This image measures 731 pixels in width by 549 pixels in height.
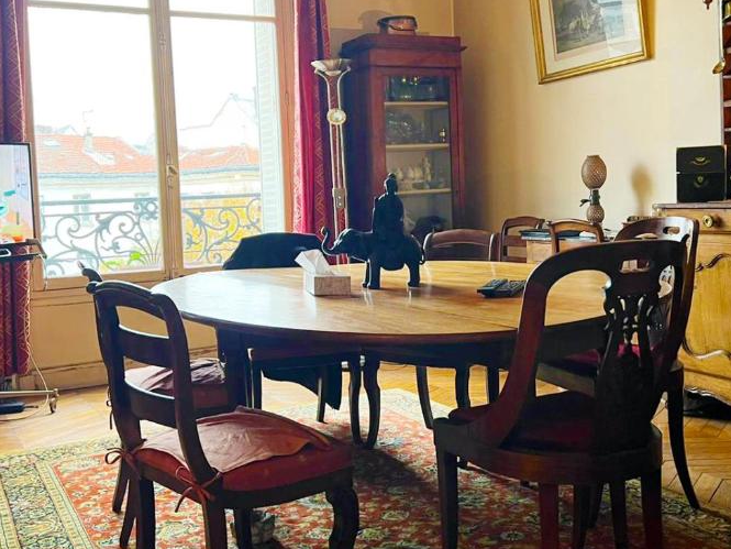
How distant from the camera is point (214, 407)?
223 centimetres

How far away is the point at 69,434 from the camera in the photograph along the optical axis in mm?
3370

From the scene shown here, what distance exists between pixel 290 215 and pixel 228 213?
380 mm

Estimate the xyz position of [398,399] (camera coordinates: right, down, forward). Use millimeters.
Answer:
(151, 581, 3719)

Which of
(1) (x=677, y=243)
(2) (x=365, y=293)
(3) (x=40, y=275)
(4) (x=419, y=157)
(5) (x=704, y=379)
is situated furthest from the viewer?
(4) (x=419, y=157)

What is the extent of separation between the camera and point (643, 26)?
3.91m

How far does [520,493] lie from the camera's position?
8.50ft

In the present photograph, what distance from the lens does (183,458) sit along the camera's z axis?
168cm

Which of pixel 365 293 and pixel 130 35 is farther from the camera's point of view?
pixel 130 35

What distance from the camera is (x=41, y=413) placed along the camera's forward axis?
12.2ft

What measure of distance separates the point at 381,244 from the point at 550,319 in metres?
0.69

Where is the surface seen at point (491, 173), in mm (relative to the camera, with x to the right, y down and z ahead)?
(810, -653, 5054)

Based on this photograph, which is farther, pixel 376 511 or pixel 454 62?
pixel 454 62

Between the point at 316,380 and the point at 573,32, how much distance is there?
2543 millimetres

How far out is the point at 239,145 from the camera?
469cm

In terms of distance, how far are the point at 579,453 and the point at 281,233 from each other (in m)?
1.87

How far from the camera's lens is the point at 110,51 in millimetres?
4280

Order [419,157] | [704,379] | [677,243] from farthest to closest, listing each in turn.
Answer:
[419,157], [704,379], [677,243]

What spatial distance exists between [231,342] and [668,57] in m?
2.83

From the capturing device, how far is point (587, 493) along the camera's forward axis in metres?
2.13

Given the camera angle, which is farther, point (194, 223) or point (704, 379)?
point (194, 223)

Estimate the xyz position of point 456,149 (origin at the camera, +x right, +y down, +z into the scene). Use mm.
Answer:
(566, -782, 4875)

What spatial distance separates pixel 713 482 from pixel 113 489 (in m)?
1.99
